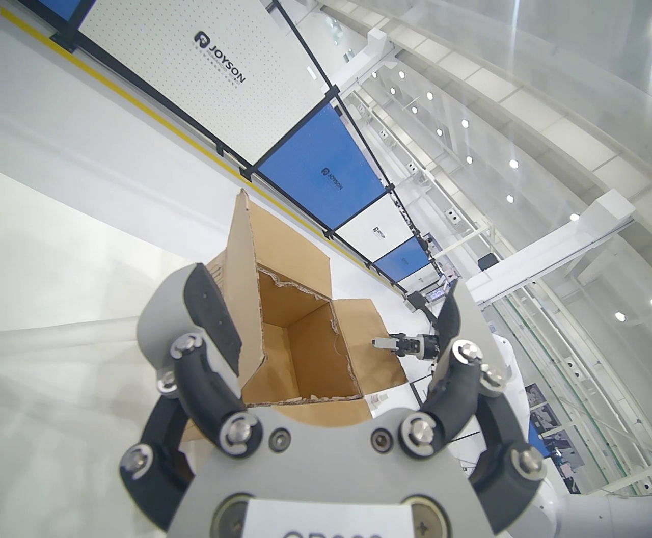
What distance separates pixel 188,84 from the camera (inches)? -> 67.1
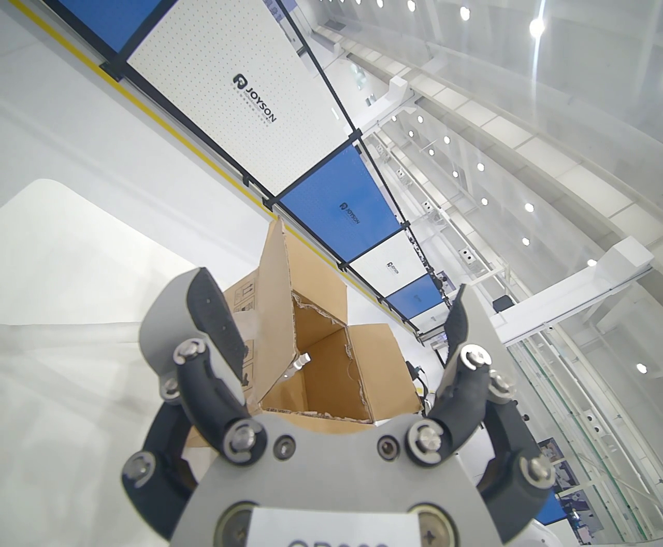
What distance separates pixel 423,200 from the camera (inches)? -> 255.6
